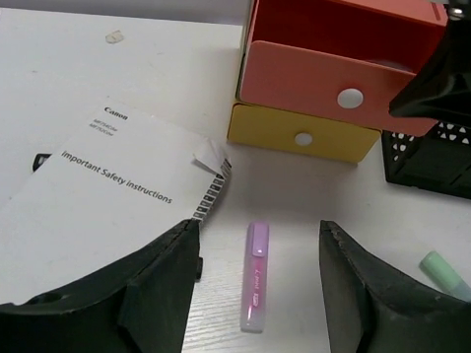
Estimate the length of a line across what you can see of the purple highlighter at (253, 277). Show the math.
True size ~ 11.6 cm
Edges: (252, 332), (256, 222)
Size in pixels = sqrt((256 - 252)**2 + (332 - 222)**2) = 110 px
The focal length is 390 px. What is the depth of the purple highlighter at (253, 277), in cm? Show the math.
Distance from the camera = focal length * true size / size in pixels = 390 * 11.6 / 110 = 41.1 cm
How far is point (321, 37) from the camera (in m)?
0.383
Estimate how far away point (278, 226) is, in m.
0.455
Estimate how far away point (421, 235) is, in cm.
49.6
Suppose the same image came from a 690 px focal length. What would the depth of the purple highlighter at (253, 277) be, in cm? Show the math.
Distance from the camera = focal length * true size / size in pixels = 690 * 11.6 / 110 = 72.8 cm
